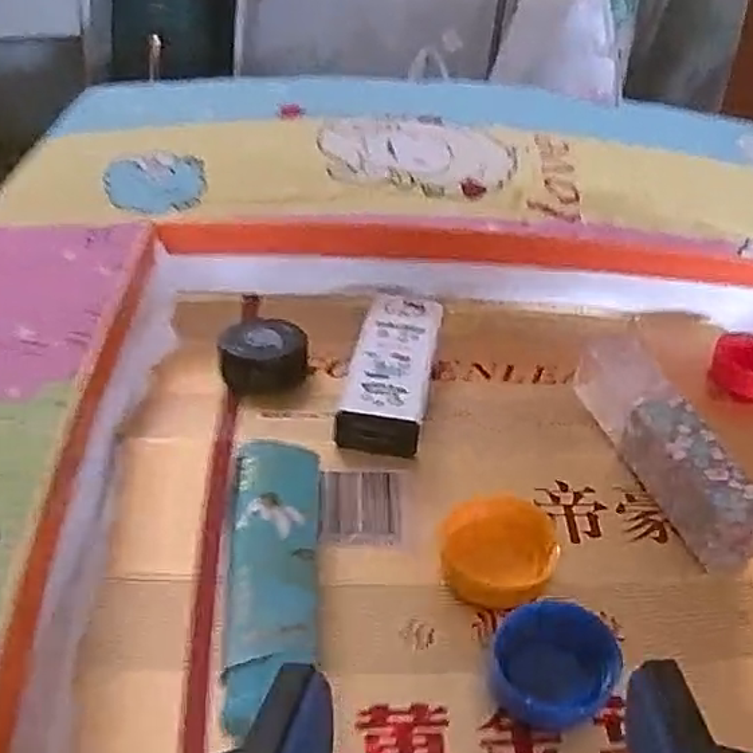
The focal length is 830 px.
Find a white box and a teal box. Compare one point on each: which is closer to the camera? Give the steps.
White box: at (389, 392), depth ≈ 24.1 cm
Teal box: at (269, 580), depth ≈ 18.8 cm
Comparison: 18.8 < 24.1
Closer to the camera: teal box
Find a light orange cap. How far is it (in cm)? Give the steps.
Pixel: (497, 546)
Edges: (439, 561), (559, 543)
Apparent size = √((559 − 439)² + (561 − 543)²) = 121 px
Real size ≈ 3.2 cm
Depth = focal length × real size ÷ apparent size = 830 × 3.2 ÷ 121 = 22.0 cm
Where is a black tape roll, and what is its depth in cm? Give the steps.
Pixel: (266, 352)
Edges: (219, 356), (309, 356)
Apparent size = 309 − 219 = 90 px
Real size ≈ 2.9 cm
Depth = focal length × real size ÷ apparent size = 830 × 2.9 ÷ 90 = 26.7 cm
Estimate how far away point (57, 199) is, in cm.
35.1
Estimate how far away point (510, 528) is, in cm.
21.3
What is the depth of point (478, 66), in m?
1.928
